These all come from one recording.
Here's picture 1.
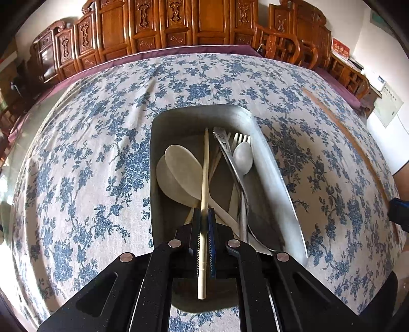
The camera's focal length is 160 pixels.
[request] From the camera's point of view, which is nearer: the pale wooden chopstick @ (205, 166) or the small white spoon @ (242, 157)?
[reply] pale wooden chopstick
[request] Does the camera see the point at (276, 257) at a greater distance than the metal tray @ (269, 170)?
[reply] No
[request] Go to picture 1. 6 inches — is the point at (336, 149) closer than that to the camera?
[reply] No
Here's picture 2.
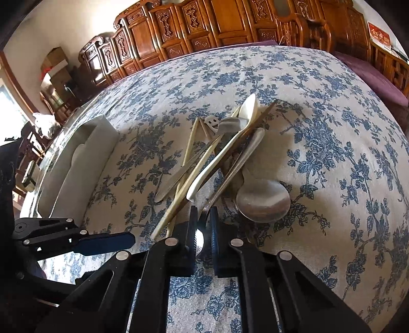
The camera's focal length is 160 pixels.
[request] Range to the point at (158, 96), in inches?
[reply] 12.1
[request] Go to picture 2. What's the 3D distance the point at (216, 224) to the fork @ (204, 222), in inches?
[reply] 1.0
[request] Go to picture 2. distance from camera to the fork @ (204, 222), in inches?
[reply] 4.7
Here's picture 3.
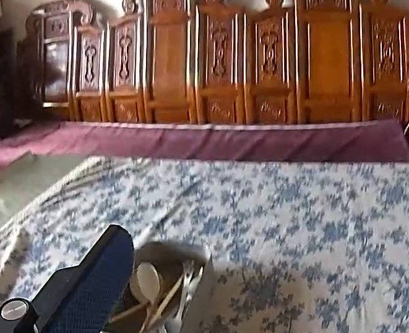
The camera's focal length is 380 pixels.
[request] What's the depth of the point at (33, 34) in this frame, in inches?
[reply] 77.1
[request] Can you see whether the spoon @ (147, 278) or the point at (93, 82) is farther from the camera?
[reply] point at (93, 82)
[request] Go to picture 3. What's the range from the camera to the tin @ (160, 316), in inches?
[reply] 19.9
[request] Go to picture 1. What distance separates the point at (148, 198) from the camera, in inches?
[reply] 7.0
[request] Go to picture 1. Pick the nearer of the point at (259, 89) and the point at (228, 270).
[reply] point at (228, 270)
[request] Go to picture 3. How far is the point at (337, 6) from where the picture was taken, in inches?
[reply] 53.8
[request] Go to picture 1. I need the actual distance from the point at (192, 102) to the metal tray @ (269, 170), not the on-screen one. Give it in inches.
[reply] 7.8
